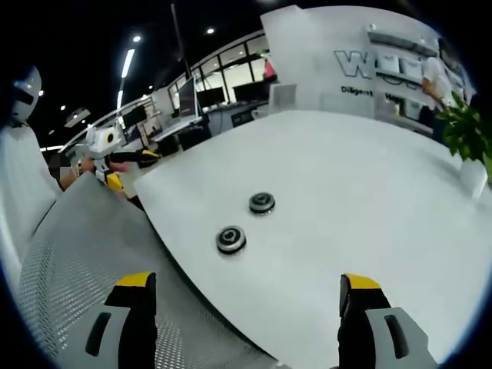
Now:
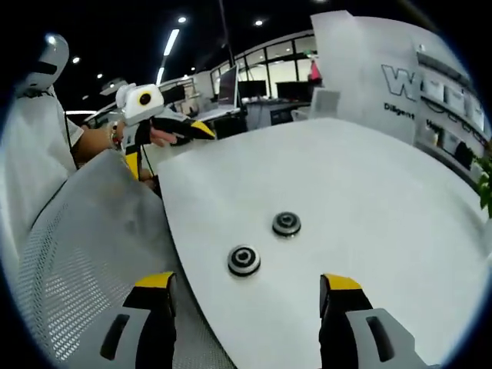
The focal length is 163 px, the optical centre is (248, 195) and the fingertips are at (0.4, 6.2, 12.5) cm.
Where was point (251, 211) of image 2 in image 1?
[228, 199]
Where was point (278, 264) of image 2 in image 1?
[262, 239]
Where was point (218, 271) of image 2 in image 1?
[208, 252]
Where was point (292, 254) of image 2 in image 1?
[272, 228]
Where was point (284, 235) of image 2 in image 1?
[261, 212]
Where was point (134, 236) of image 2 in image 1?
[126, 244]
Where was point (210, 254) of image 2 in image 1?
[198, 242]
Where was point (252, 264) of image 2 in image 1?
[238, 240]
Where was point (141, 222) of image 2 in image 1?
[129, 232]
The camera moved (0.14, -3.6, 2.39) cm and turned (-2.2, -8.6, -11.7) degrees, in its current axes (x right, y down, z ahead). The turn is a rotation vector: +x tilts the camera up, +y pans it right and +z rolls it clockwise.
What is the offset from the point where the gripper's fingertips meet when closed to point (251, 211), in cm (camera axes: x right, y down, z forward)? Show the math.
In image 1: (228, 199)
Lens distortion: small
Corrected for the turn = (228, 199) rotated by (2.2, 8.6, 11.7) degrees = (253, 191)
Parallax in y = 191 - 211 = -20 px
Pixels from centre = 191 - 195 = -4 px
Depth = (focal length * move down - pixels from centre * move ahead) / parallax = (163 * (-3.6) - (-4) * 2.39) / (-20) = (-586.8 - (-9.56)) / (-20) = -577.24 / (-20) = 28.9 cm
Right of the camera = (x - centre x) * depth / focal length = (251 - 248) * 28.9 / 163 = 0.5 cm
Down from the camera = (y - centre y) * depth / focal length = (211 - 195) * 28.9 / 163 = 2.8 cm
From the fingertips = (right, down, depth) - fingertips = (0.5, 2.8, 28.9) - (0.4, 6.2, 12.5) = (0.1, -3.4, 16.4) cm
If I closed now, would that point be between the fingertips? no
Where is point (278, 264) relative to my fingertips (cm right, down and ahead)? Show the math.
In image 1: (262, 239)
Lens distortion: too large to triangulate
Depth by eye ≈ 19.9 cm
Right of the camera ≈ 4.0 cm
Down from the camera ≈ 9.2 cm
From the fingertips = (right, down, depth) - fingertips = (4.0, 9.2, 19.9) - (0.4, 6.2, 12.5) = (3.6, 3.0, 7.4) cm
If I closed now, would that point be between the fingertips? no
